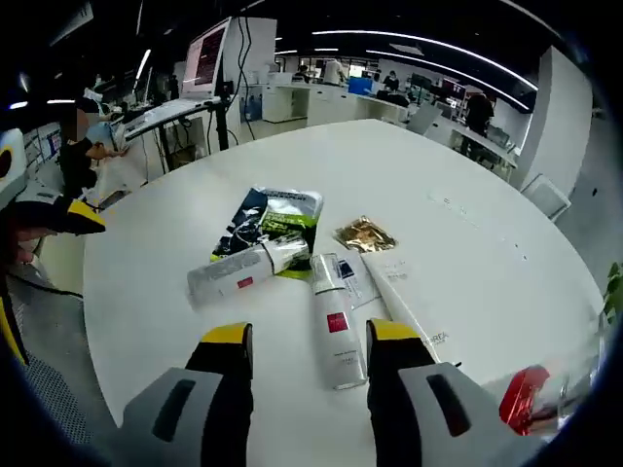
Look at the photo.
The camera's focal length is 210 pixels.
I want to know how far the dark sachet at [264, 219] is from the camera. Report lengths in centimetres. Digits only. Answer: 26.9
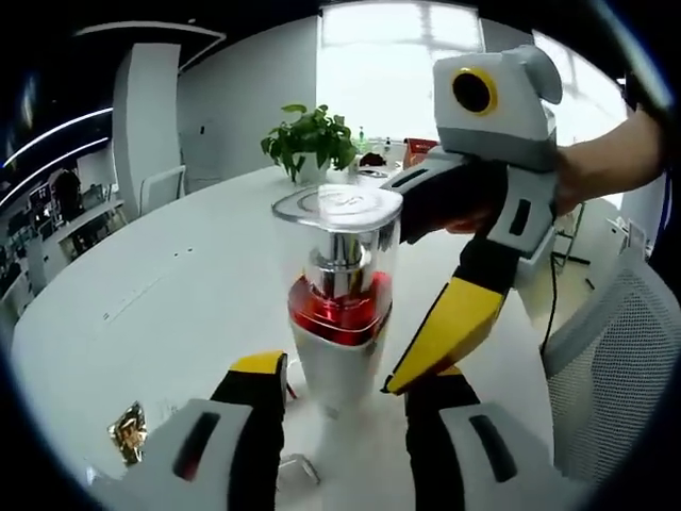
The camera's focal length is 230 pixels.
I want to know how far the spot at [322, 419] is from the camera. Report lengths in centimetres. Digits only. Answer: 14.6
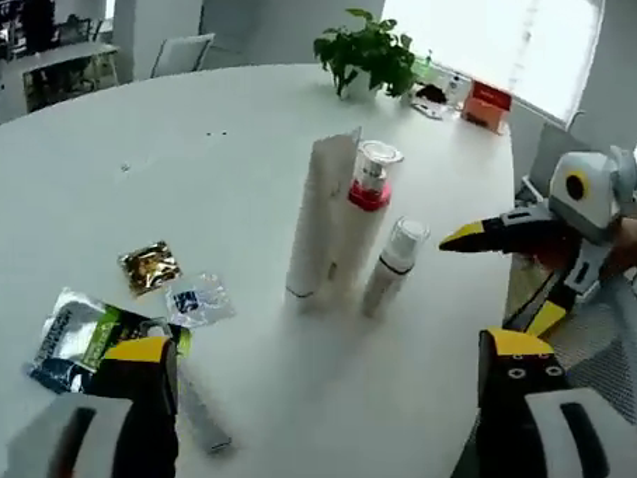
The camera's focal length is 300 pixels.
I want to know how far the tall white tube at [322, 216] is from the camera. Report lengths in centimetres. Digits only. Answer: 21.9
